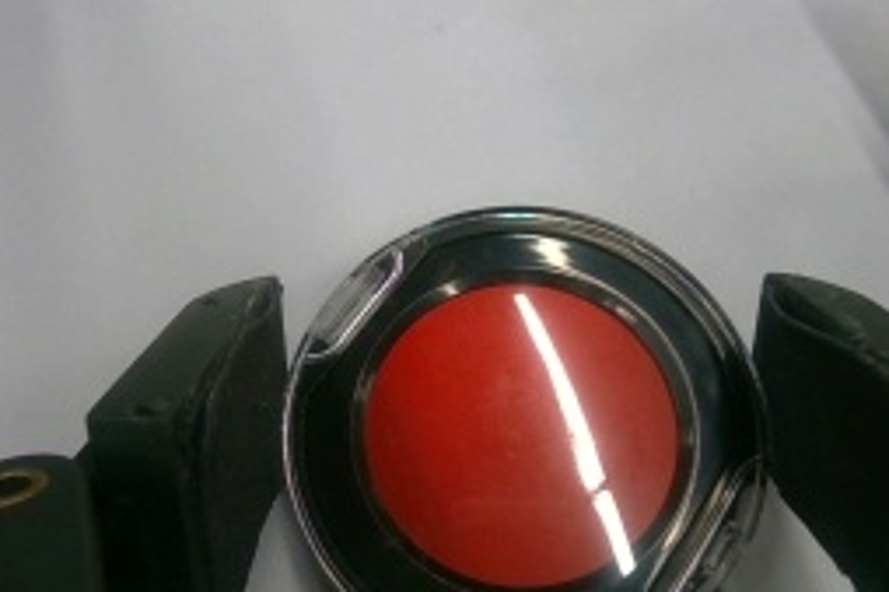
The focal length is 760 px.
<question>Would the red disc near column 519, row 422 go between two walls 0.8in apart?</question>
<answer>No.</answer>
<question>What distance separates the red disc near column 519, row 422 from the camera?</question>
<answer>It's about 3.5in away.</answer>
